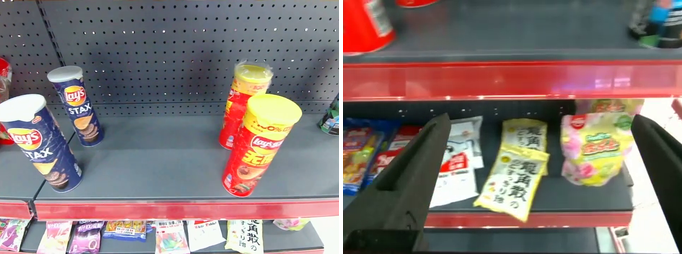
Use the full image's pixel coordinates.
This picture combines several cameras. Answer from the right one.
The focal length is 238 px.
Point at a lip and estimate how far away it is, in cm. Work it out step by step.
Location: (522, 79)
Opposite edges: (522, 62), (522, 98)
Size in pixels = 98 - 62 = 36 px
Physical size ≈ 3.8 cm
Distance = focal length · physical size / size in pixels = 238 · 3.8 / 36 = 25.1 cm
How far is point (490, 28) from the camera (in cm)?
28.5
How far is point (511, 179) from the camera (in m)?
0.590
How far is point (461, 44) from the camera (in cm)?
25.9
